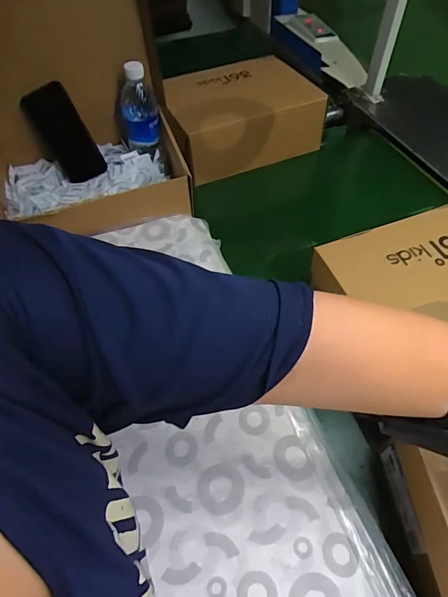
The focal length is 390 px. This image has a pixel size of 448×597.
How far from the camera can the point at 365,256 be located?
1.712 ft

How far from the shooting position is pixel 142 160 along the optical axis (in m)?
0.661

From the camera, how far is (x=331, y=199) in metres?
0.854

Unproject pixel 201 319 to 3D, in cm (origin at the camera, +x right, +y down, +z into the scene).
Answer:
(-1.3, 1.2, 21.7)

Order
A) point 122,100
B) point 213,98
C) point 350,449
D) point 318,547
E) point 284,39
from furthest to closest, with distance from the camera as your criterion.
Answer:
point 284,39 → point 213,98 → point 122,100 → point 350,449 → point 318,547

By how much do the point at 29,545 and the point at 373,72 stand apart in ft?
3.207

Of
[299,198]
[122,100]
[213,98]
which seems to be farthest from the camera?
[299,198]

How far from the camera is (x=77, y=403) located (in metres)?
0.221

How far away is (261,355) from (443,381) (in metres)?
0.119

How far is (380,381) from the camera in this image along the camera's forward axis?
0.250 meters

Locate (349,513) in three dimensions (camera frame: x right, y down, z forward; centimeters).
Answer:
(12.8, 22.0, 39.6)

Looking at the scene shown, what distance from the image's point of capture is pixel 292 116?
2.371ft

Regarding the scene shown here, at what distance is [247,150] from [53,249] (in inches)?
24.73

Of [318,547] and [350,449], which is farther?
[350,449]

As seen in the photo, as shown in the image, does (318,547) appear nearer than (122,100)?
Yes

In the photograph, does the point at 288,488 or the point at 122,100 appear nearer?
the point at 288,488

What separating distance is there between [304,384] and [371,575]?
0.247 meters

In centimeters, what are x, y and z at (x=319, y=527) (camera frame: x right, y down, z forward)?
(9.3, 22.4, 37.9)

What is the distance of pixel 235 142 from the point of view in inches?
28.42

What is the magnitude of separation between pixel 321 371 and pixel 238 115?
0.584 m

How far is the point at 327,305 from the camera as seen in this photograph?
0.802 ft

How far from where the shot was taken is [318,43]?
3.441 ft

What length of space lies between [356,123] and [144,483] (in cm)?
93.1
